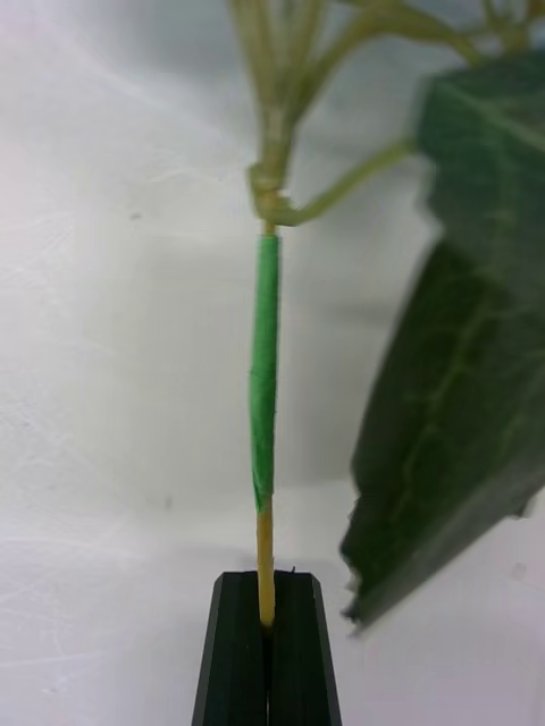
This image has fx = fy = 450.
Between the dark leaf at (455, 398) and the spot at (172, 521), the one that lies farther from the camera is the spot at (172, 521).
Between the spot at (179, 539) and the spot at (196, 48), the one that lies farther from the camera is the spot at (179, 539).
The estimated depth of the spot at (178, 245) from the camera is 10 centimetres.
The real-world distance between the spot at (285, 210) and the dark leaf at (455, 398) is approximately 6 centimetres.
